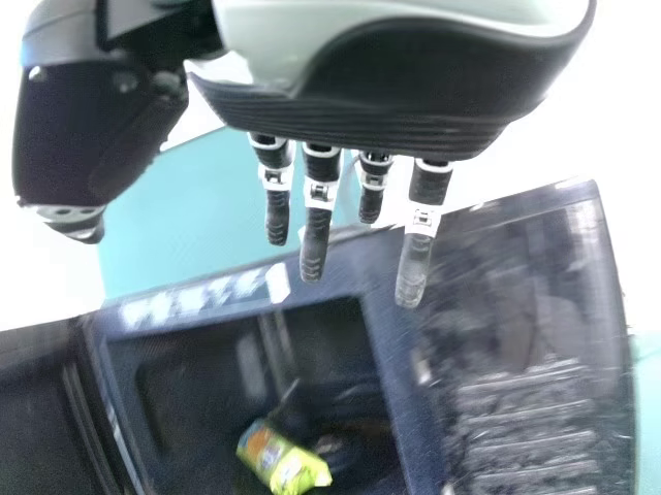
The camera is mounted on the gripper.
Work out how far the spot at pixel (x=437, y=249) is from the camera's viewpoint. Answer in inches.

I'd say 7.3 in.

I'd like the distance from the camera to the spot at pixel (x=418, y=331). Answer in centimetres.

It's roughly 19.3 cm from the lens.

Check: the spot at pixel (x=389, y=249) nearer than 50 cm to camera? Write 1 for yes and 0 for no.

1

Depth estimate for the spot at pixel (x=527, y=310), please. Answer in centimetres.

Roughly 16.6 cm from the viewpoint.

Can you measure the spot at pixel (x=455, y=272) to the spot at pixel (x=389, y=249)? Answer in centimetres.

The distance is about 5.4 cm.

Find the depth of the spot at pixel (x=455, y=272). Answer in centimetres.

About 18.2 cm from the camera.

